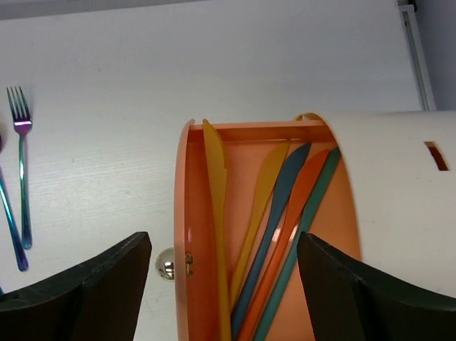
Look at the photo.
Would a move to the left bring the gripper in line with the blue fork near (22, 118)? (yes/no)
yes
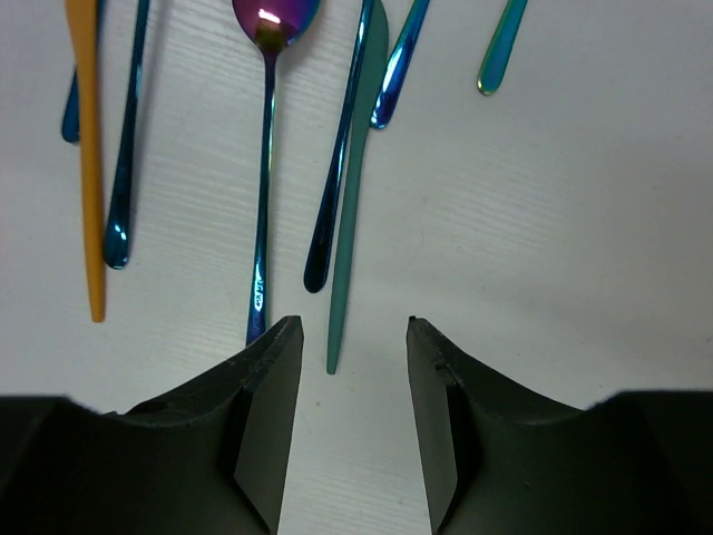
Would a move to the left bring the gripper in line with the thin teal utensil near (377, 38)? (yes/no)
no
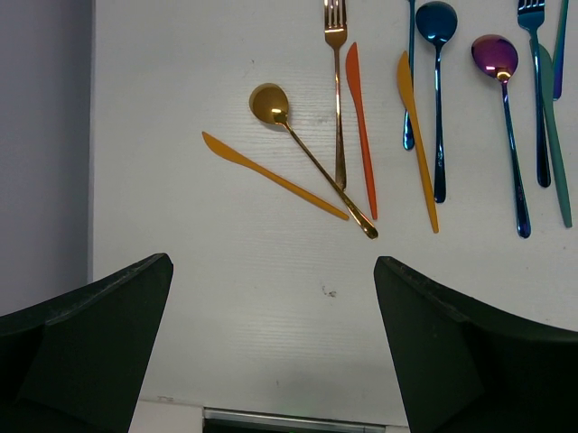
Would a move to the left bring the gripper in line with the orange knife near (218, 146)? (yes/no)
yes
